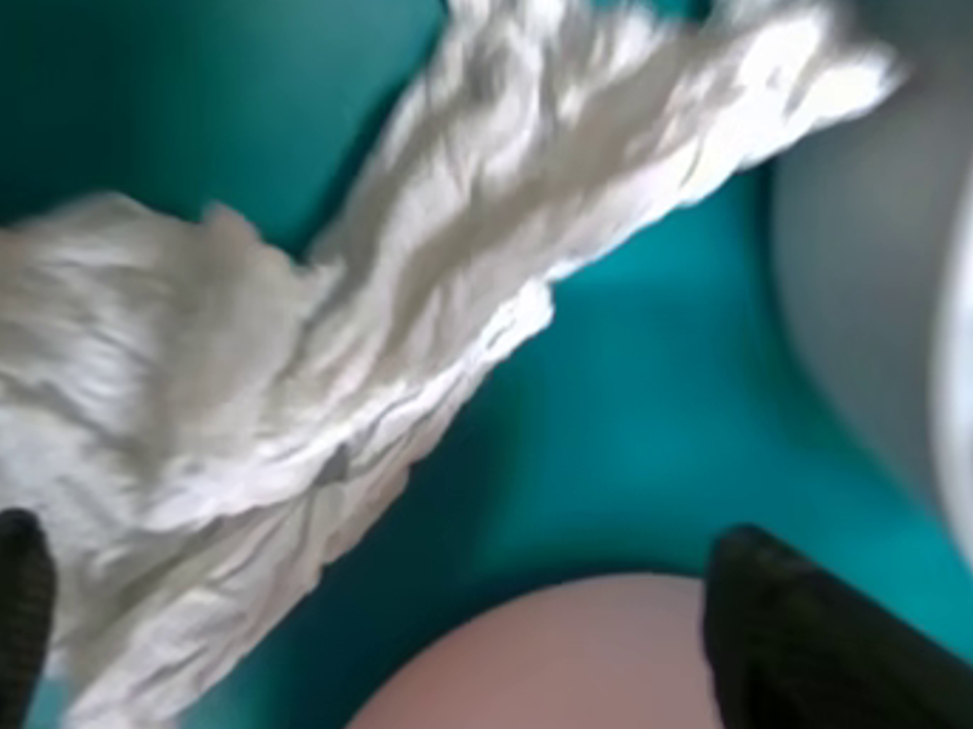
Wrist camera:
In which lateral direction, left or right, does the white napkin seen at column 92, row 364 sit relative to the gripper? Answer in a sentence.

In this image, the white napkin seen at column 92, row 364 sits on the gripper's left.

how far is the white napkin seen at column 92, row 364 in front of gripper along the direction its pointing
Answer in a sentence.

In the gripper's forward direction, the gap from the tips to the white napkin seen at column 92, row 364 measures 0.027 metres.

